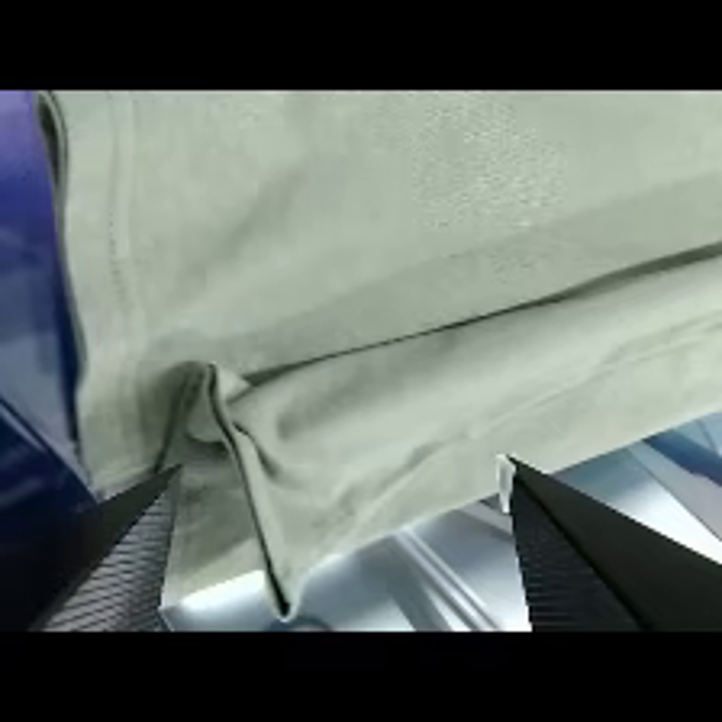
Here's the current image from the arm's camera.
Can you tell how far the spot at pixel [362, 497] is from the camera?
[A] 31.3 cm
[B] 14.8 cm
[A]

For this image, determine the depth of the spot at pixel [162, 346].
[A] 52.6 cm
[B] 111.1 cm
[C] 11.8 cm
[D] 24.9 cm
[D]

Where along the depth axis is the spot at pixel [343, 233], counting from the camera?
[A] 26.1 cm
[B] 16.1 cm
[A]

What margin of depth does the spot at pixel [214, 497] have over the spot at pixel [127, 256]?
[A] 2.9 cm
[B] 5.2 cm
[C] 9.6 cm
[B]

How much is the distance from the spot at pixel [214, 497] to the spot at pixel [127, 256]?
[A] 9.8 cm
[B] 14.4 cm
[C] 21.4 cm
[A]

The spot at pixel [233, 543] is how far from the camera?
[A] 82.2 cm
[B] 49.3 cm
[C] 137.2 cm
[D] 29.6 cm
[D]

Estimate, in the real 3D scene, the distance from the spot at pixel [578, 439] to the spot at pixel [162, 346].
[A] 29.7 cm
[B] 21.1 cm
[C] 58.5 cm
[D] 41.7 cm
[B]

